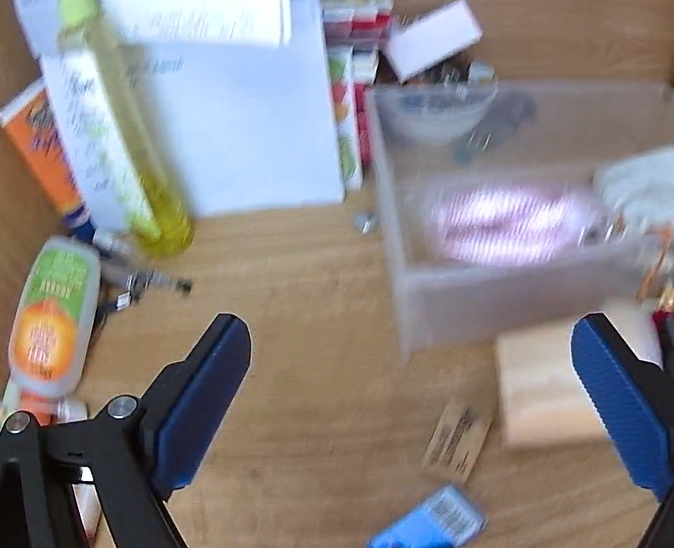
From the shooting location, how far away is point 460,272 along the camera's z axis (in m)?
0.17

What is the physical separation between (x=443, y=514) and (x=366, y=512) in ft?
0.12

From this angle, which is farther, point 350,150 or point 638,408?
point 350,150

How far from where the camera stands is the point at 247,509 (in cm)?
18.5

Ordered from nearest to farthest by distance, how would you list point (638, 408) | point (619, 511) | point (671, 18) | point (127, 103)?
point (638, 408)
point (619, 511)
point (127, 103)
point (671, 18)

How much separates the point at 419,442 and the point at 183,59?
25.6cm

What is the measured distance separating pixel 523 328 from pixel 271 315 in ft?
0.48

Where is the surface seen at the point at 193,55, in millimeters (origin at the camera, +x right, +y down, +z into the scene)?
(-94, -129, 228)

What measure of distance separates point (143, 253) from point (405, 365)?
0.666 ft

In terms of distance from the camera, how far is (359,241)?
285mm

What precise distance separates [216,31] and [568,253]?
195mm

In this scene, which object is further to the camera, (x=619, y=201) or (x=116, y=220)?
(x=116, y=220)

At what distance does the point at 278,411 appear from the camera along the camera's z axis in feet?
0.71

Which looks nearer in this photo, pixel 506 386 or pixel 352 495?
pixel 506 386

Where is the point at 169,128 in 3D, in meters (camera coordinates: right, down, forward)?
(-0.120, -0.094, 0.267)

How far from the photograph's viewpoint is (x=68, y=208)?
289 millimetres

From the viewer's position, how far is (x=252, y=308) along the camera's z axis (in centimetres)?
26.2

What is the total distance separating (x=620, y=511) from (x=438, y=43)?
0.32 meters

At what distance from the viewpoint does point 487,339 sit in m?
0.22

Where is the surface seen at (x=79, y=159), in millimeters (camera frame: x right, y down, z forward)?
(-199, -75, 271)

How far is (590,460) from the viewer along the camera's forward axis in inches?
6.71

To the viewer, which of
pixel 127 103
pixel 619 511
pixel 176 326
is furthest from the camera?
pixel 176 326

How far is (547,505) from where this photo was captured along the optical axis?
0.534 feet
